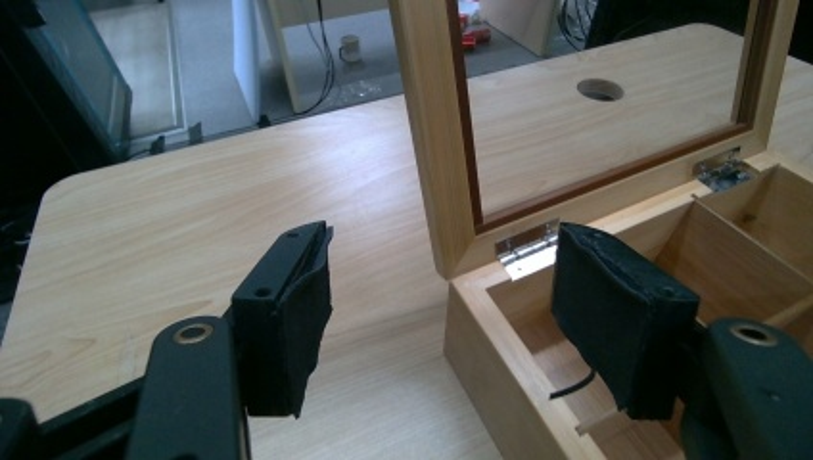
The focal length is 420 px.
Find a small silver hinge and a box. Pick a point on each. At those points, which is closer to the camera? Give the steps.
Small silver hinge: pixel (526, 252), depth: about 20.7 cm
Box: pixel (650, 186), depth: about 22.9 cm
Depths: 20.7 < 22.9
Closer to the camera: small silver hinge
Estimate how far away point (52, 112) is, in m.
1.025
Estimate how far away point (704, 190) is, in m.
0.233
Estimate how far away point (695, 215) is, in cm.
23.0
